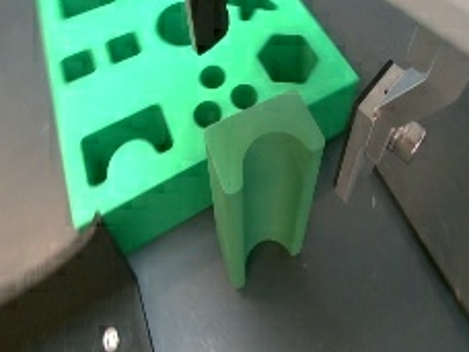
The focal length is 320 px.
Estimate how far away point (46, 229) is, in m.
0.257
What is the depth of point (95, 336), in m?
0.214
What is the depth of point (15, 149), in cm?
29.1
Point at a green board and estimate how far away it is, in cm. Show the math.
Position in the image: (134, 103)
Edges: (59, 135), (297, 0)
Apparent span = √((297 - 59)² + (135 - 0)²) = 274 px
Physical span ≈ 22.7 cm
Depth = focal length × physical span / apparent span = 320 × 22.7 / 274 = 26.5 cm
